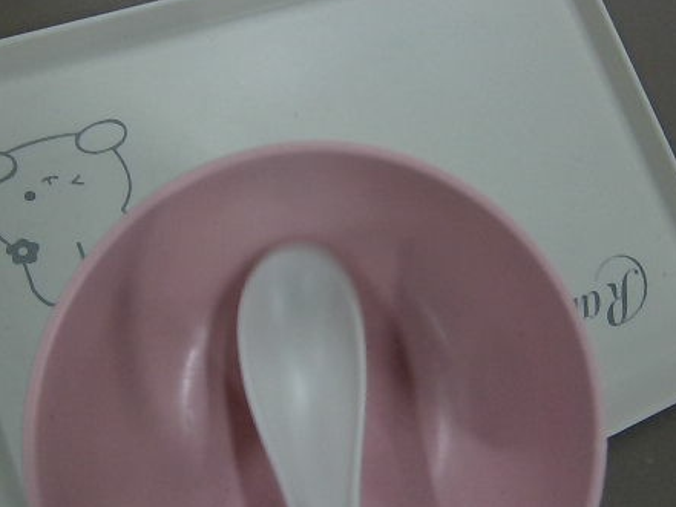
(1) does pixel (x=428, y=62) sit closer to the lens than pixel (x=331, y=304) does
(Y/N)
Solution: N
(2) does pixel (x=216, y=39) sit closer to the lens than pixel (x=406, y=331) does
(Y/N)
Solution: N
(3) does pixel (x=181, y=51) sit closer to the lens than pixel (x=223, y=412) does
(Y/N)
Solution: N
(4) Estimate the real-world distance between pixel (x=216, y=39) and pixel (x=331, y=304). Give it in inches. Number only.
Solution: 5.4
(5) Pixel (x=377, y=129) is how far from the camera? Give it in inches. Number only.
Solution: 11.7
